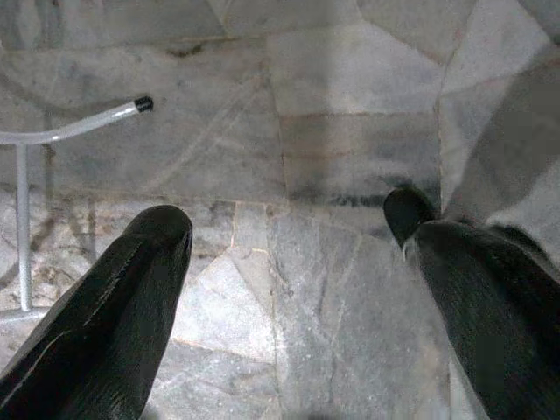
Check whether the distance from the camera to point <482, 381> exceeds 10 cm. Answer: No.
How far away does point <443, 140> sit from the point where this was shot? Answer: 0.567 m.
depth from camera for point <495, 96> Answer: 0.542 m.
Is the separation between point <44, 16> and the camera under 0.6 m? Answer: No.
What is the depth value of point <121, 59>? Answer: 0.711 m.
